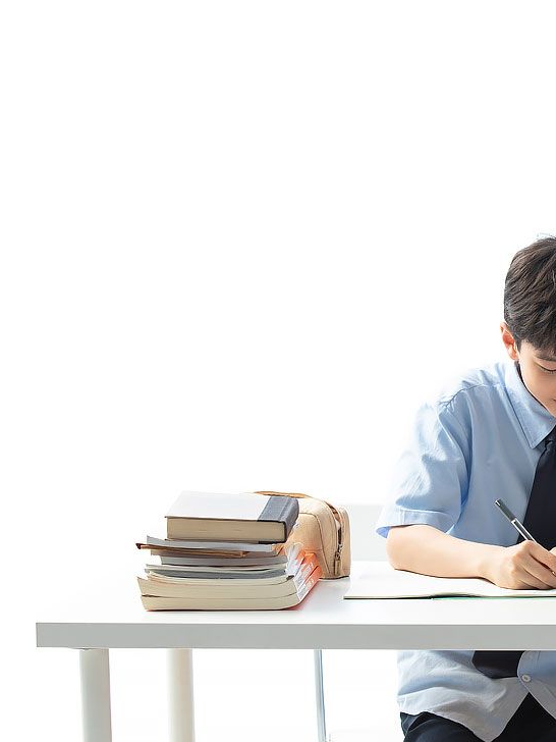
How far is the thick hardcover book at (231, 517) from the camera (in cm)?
405.9
